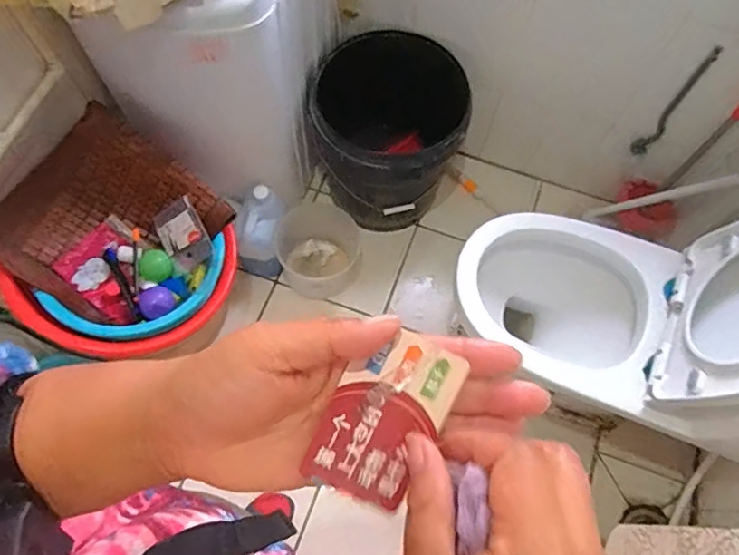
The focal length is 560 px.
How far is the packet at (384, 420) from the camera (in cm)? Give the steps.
Opposite edges: (425, 337), (346, 493)
Real span ≈ 8.0 cm
Span in pixels = √((425 - 346)² + (493 - 337)²) = 175 px
Depth = focal length × real span / span in pixels = 560 × 8.0 / 175 = 25.6 cm
